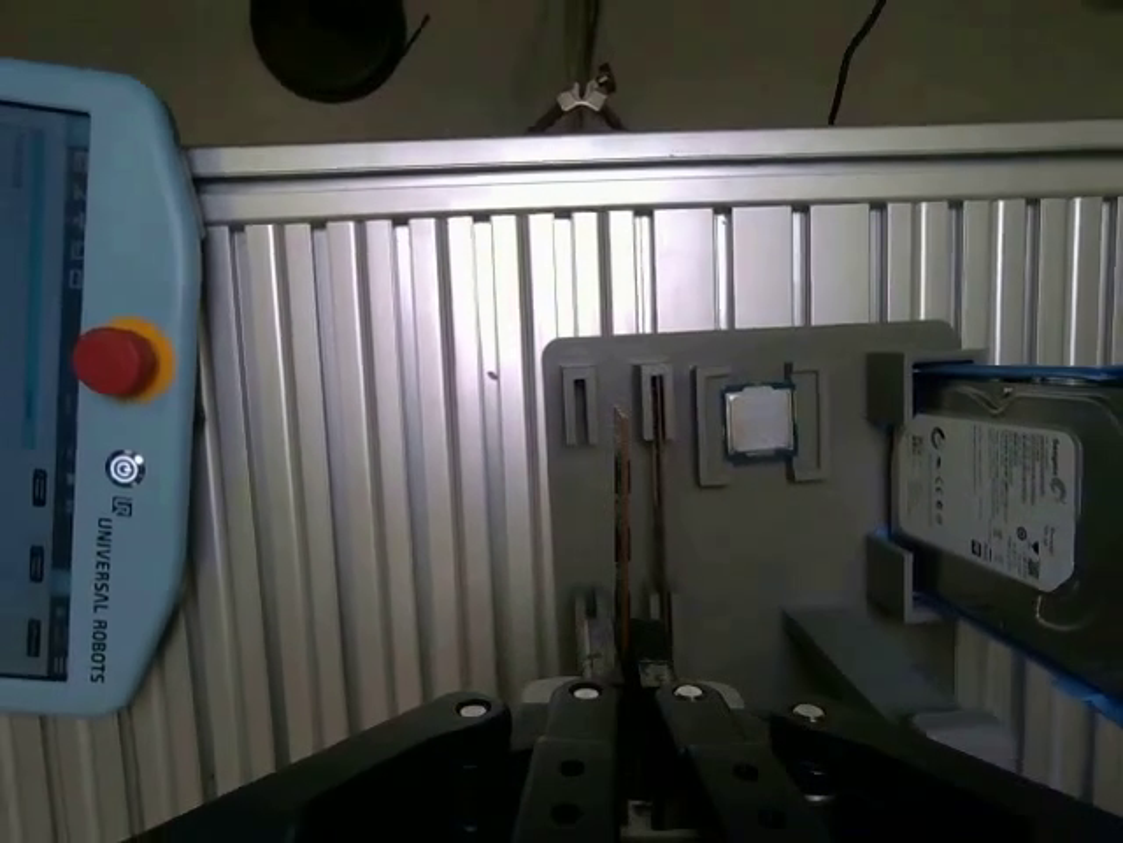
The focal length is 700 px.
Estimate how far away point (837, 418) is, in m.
0.34
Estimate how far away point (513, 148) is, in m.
0.33
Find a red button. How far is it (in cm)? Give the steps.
Pixel: (114, 359)
Endpoints: (114, 327), (114, 396)
Apparent size = 396 - 327 = 69 px
Physical size ≈ 2.9 cm
Depth = focal length · physical size / apparent size = 700 · 2.9 / 69 = 29.4 cm
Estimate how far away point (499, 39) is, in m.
1.10
